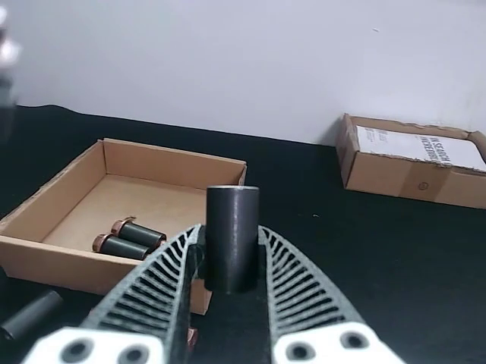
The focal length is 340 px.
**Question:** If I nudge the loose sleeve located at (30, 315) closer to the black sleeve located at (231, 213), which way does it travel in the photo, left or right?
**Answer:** right

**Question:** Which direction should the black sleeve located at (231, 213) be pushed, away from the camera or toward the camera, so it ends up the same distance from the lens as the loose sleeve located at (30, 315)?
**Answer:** away from the camera

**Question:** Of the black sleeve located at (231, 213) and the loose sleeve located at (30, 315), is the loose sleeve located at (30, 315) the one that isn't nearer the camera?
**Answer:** yes

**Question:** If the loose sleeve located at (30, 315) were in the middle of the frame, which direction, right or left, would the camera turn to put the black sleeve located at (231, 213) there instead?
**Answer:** right

